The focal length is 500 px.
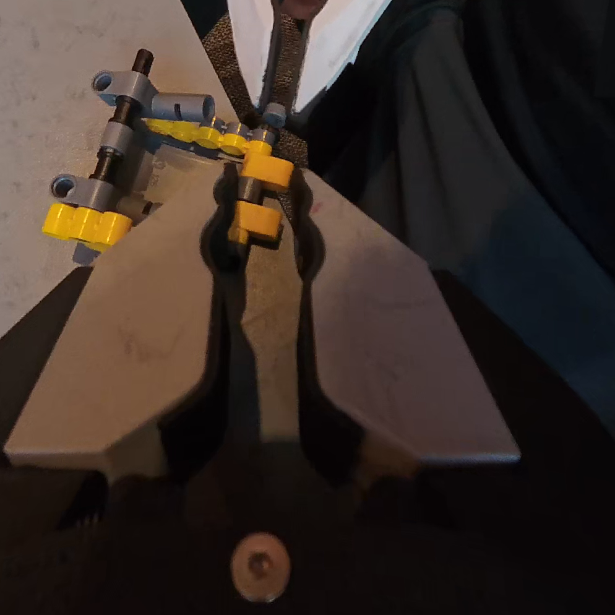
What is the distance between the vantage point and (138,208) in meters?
0.130

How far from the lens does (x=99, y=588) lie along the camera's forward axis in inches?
2.06

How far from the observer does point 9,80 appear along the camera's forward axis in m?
0.141

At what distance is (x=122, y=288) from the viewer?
0.290 feet

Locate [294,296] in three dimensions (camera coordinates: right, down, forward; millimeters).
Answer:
(-4, -4, 151)

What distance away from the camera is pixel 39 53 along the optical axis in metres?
0.143

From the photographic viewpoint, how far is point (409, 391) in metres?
0.077

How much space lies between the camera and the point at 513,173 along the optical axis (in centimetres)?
24.5

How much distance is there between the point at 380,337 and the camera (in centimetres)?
8.4

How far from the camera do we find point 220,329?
0.276ft

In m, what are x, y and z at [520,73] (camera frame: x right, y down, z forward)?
(0.102, -0.114, 0.233)
